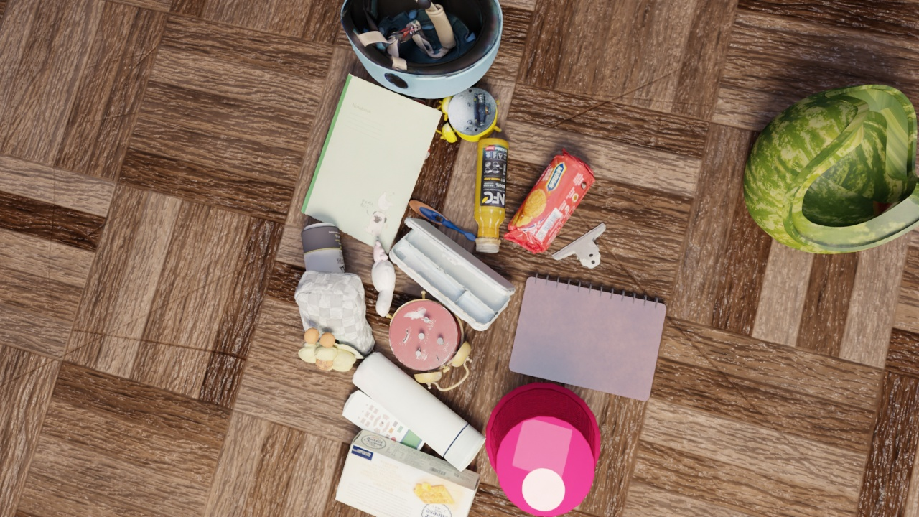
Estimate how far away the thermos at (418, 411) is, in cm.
105.3
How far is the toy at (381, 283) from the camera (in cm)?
109.1
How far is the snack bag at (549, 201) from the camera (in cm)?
107.3
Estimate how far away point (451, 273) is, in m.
1.00
